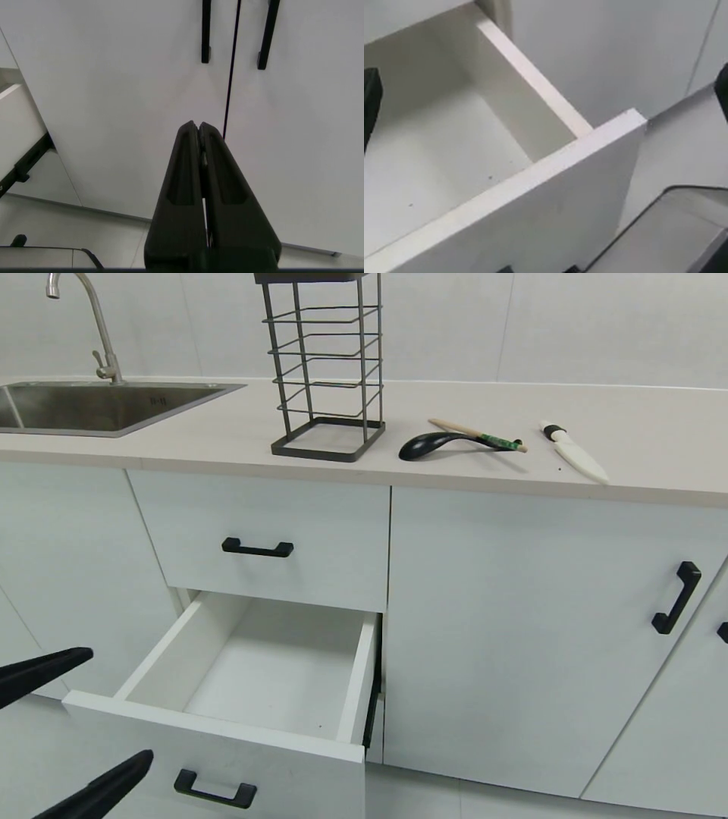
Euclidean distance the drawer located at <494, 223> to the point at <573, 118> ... 13.1 cm.
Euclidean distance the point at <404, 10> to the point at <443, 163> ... 19.8 cm.
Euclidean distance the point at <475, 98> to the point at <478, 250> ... 29.0 cm.
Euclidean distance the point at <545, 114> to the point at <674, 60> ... 44.7 cm.
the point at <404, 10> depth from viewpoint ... 40.5 cm.
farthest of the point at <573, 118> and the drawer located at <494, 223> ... The point at <573, 118>.
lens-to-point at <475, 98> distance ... 59.0 cm.
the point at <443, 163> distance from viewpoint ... 53.2 cm.
